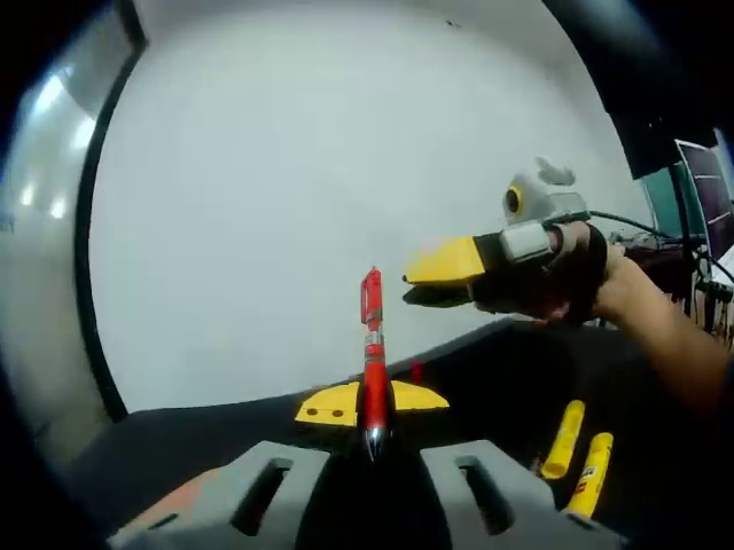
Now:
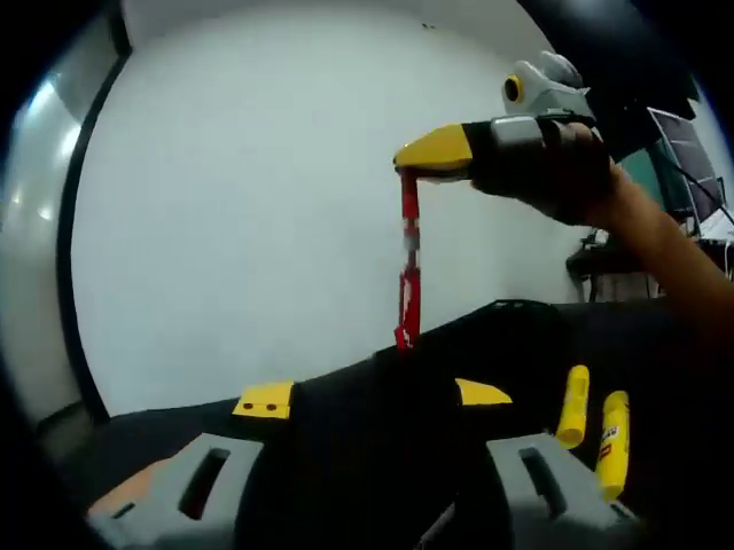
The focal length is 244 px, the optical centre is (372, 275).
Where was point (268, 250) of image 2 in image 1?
[291, 259]
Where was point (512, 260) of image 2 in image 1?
hidden
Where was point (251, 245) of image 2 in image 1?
[274, 254]
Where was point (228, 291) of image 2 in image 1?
[250, 298]
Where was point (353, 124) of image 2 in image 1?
[377, 131]
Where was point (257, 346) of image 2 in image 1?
[277, 352]
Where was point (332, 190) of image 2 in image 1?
[355, 201]
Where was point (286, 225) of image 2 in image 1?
[308, 235]
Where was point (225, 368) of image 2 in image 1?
[245, 371]
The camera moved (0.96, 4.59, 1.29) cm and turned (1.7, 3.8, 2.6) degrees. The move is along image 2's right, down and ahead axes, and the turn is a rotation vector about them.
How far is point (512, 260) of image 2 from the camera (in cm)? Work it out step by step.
Same point in image 1: hidden, so can't triangulate
Estimated depth: about 77.3 cm
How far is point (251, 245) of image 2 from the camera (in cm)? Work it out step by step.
Same point in image 1: (274, 254)
Lens distortion: too large to triangulate
Estimated depth: about 49.5 cm
